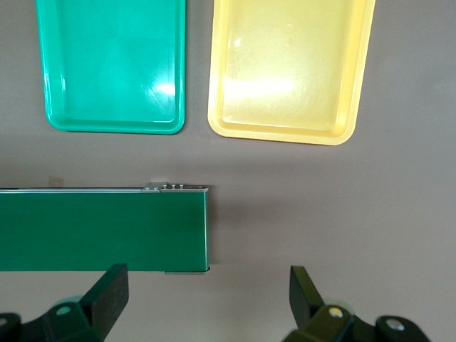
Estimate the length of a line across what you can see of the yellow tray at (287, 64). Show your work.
Actual size ≈ 26.8 cm
Opposite edges: (210, 63), (363, 73)
Apparent size = √((363 − 210)² + (73 − 63)²) = 153 px
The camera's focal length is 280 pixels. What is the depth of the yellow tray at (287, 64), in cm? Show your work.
Depth = focal length × actual size ÷ apparent size = 280 × 26.8 ÷ 153 = 49.0 cm
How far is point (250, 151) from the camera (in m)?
0.53
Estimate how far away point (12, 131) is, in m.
0.53
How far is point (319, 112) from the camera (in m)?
0.52
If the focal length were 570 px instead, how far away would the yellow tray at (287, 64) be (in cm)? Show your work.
Depth = focal length × actual size ÷ apparent size = 570 × 26.8 ÷ 153 = 99.8 cm
